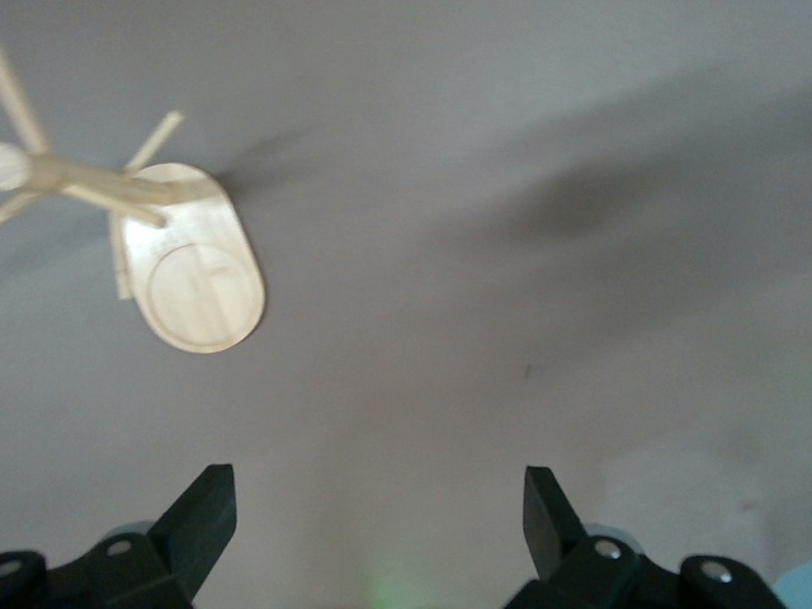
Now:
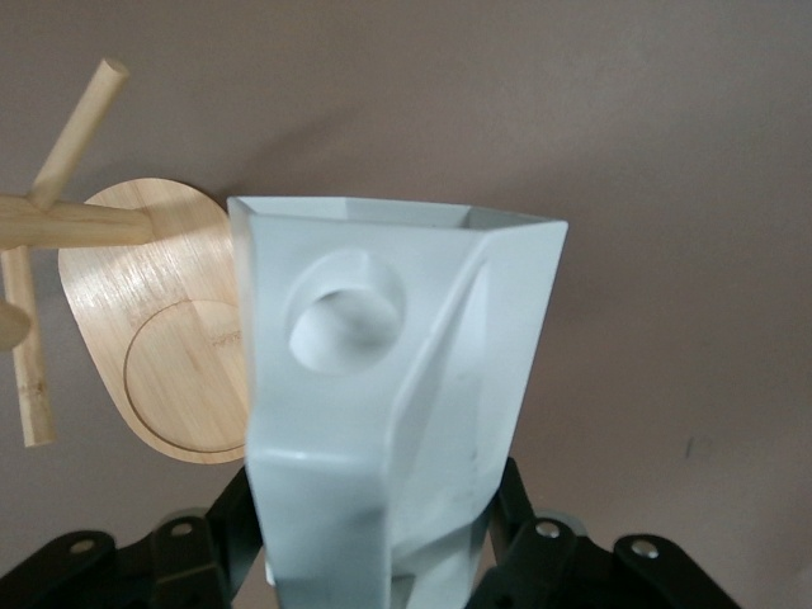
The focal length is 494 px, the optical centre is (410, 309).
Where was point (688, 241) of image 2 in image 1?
[530, 231]
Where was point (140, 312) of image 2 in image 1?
[162, 249]
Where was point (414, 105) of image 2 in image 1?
[348, 128]
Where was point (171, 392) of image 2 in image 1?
[178, 303]
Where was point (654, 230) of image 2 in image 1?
[506, 221]
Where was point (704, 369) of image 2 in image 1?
[539, 318]
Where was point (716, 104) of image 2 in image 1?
[551, 141]
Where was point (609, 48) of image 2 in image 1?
[480, 100]
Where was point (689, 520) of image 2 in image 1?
[526, 422]
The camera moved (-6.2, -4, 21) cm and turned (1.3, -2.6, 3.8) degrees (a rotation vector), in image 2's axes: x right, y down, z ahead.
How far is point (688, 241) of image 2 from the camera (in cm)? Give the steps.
In image 1: (530, 231)
Lens distortion: small
Without the rotation = (530, 231) rotated by (-1.3, 2.6, -3.8) degrees = (548, 233)
Disparity in x = 548 - 688 = -140 px
Pixels from centre = 548 - 410 = 138 px
Depth = (focal length × move right - pixels from centre × move ahead) / disparity = (494 × (-6.2) - 138 × 21) / (-140) = (-3062.8 - 2898) / (-140) = -5960.8 / (-140) = 42.6 cm
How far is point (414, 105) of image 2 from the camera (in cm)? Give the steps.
In image 1: (348, 128)
Lens distortion: small
Without the rotation = (348, 128) rotated by (-1.3, 2.6, -3.8) degrees = (360, 145)
Disparity in x = 360 - 414 = -54 px
Pixels from centre = 360 - 410 = -50 px
Depth = (focal length × move right - pixels from centre × move ahead) / disparity = (494 × (-6.2) - (-50) × 21) / (-54) = (-3062.8 - (-1050)) / (-54) = -2012.8 / (-54) = 37.3 cm
